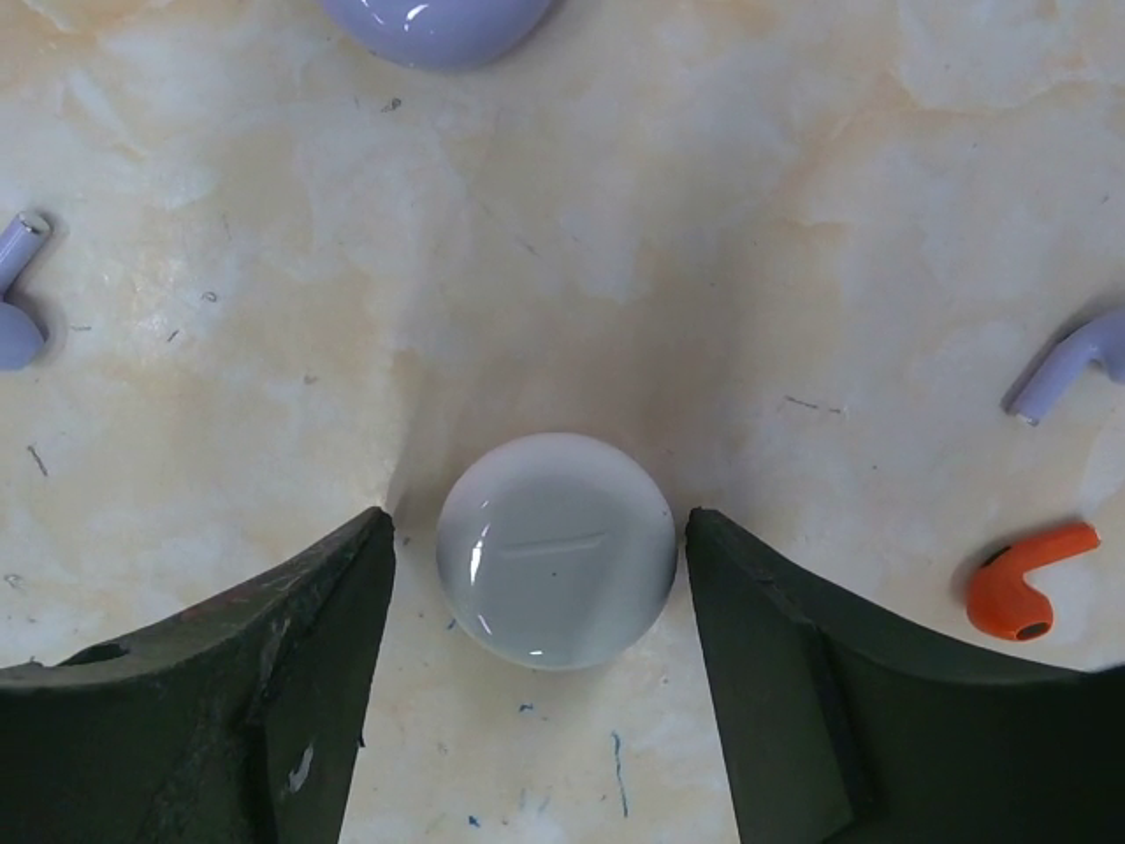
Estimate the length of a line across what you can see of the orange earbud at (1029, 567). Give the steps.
Physical span ≈ 2.7 cm
Endpoints: (992, 636), (1051, 528)
Span in the image = √((1051 − 992)² + (636 − 528)²) = 123 px
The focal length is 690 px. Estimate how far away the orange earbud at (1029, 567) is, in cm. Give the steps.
Depth = focal length × physical span / span in the image = 690 × 2.7 / 123 = 15.1 cm
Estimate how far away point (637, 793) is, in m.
0.169
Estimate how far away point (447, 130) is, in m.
0.134
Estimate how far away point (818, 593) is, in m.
0.096
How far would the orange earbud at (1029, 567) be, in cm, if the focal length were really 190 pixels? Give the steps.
Depth = focal length × physical span / span in the image = 190 × 2.7 / 123 = 4.2 cm
